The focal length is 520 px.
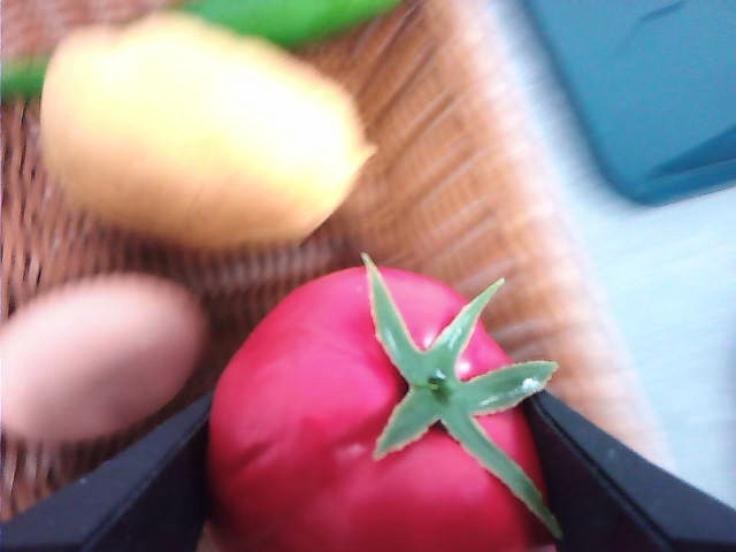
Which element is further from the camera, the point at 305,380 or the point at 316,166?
the point at 316,166

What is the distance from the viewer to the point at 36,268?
18.9cm

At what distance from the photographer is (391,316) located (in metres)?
0.10

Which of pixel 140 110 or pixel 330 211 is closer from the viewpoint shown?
pixel 140 110

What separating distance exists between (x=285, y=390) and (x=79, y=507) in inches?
1.39

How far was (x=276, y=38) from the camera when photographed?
19.1 cm

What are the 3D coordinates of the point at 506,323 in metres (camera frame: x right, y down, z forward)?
(0.041, 0.015, 0.165)

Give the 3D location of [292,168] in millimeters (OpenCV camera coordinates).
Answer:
(-26, -34, 164)

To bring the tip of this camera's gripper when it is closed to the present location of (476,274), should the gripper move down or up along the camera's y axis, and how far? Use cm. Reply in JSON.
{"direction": "up", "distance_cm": 3.0}

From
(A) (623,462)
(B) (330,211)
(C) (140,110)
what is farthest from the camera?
(B) (330,211)

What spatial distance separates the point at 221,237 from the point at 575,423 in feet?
0.39

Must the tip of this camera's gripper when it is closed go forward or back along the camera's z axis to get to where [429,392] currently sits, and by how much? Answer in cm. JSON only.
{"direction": "back", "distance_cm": 2.5}

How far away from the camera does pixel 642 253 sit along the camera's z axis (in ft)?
0.80

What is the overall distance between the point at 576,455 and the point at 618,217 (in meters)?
0.19

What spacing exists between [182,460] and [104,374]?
0.230 ft

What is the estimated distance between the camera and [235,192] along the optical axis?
0.16m

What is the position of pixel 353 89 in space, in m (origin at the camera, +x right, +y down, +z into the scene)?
(-0.010, -0.080, 0.224)

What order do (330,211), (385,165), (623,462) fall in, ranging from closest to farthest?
1. (623,462)
2. (330,211)
3. (385,165)

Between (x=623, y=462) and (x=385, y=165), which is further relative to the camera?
(x=385, y=165)

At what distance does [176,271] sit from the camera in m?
0.20

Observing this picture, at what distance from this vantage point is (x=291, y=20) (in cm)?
18.7

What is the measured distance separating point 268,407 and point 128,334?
7.8cm

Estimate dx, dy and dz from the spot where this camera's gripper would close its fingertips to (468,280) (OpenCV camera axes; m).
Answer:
(0.030, -0.028, 0.054)

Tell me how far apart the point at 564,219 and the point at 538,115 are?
57 mm

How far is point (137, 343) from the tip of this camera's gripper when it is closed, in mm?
79

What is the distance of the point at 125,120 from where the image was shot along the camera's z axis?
15.1 centimetres

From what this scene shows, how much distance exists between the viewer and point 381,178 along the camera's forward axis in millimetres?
214
